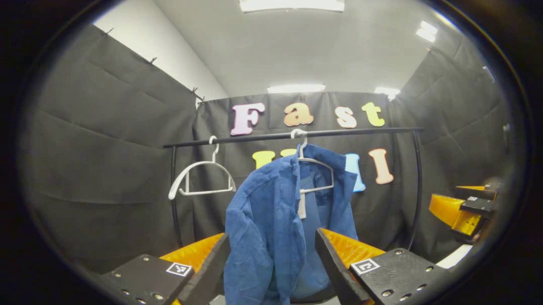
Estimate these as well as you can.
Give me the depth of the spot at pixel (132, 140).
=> about 700 mm
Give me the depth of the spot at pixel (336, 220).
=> about 438 mm
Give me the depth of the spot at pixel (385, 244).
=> about 708 mm
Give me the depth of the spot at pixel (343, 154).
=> about 1013 mm
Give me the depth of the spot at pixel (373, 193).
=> about 868 mm
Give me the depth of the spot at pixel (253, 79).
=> about 2755 mm
